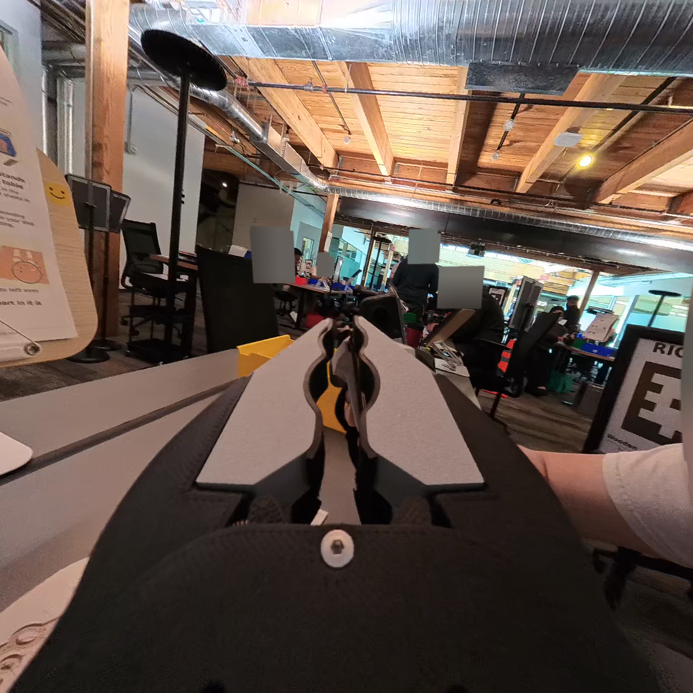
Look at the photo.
Q: Tell me the distance from the viewpoint to pixel <43, 257>. (Unit: cm) A rough figure will do. Format: JSON
A: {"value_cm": 31}
Q: Which of these two is further from the camera: pixel <313, 471>, pixel <345, 128>? Format: JSON
A: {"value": "pixel <345, 128>"}
Q: Where along the depth axis is pixel <208, 527>, counting from the camera in cm? A rough figure will do. Format: JSON
A: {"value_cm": 6}
Q: How far is pixel <43, 257> away from pixel <458, 358> in cm? A rough figure will do. Format: JSON
A: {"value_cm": 154}
